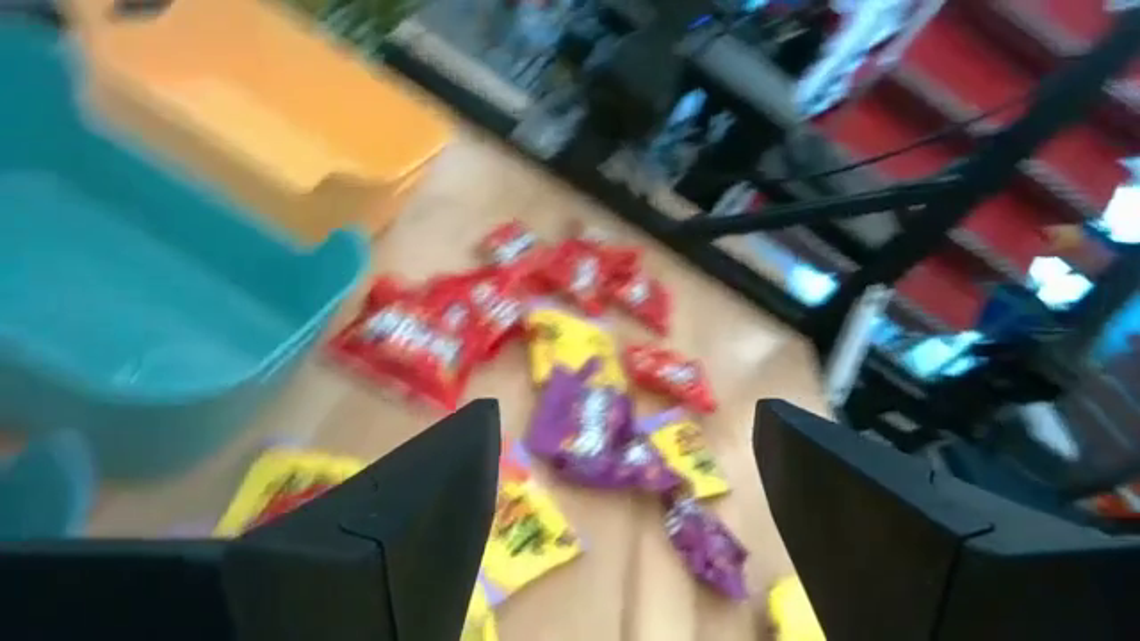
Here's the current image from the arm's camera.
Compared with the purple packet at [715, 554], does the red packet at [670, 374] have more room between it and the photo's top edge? no
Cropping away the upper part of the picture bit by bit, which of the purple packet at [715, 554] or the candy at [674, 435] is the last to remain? the purple packet
